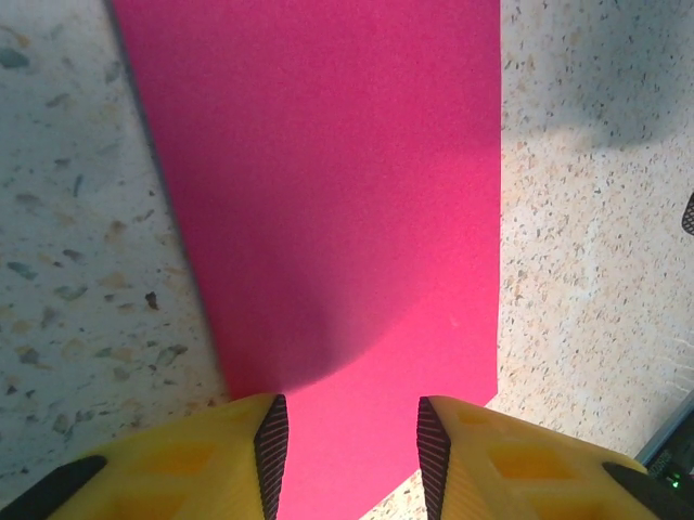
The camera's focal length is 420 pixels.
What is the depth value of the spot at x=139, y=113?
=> around 69 millimeters
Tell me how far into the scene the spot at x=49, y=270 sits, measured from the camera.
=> around 67 millimeters
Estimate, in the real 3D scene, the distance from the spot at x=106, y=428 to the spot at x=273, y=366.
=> around 35 millimeters
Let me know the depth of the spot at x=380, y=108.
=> around 97 millimeters
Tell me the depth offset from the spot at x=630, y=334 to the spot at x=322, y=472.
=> around -119 millimeters
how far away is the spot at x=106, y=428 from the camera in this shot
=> around 79 millimeters
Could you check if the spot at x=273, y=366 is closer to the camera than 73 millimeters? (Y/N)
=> N
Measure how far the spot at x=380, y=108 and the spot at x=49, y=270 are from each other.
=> around 73 millimeters
